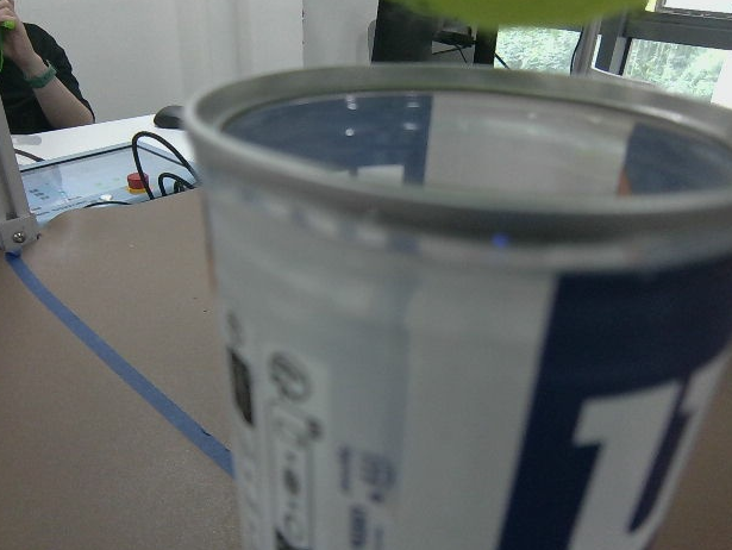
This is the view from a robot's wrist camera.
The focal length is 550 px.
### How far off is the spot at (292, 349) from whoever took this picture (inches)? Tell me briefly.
4.2 inches from the camera.

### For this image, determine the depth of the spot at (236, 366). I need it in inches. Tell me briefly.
Looks like 4.8 inches.

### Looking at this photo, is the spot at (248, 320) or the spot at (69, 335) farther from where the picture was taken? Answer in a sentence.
That would be the spot at (69, 335).

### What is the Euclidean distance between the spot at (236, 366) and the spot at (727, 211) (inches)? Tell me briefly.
approx 4.6 inches

